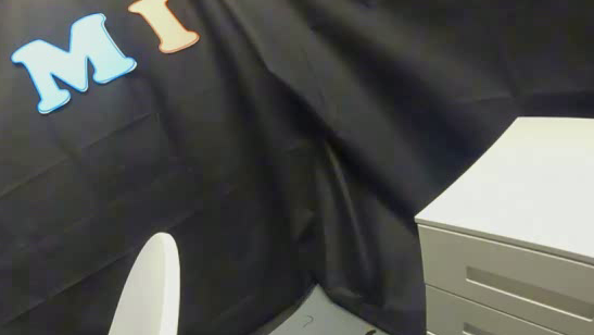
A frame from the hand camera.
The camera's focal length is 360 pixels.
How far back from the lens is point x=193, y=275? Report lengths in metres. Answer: 1.073 m
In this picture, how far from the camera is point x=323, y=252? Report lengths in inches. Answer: 53.2 in
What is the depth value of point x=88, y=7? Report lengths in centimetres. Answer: 105.9 cm
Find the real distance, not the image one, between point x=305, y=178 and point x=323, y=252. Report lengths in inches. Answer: 13.0 in
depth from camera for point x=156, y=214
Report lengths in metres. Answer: 1.047 m
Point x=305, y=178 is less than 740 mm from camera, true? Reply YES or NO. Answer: NO
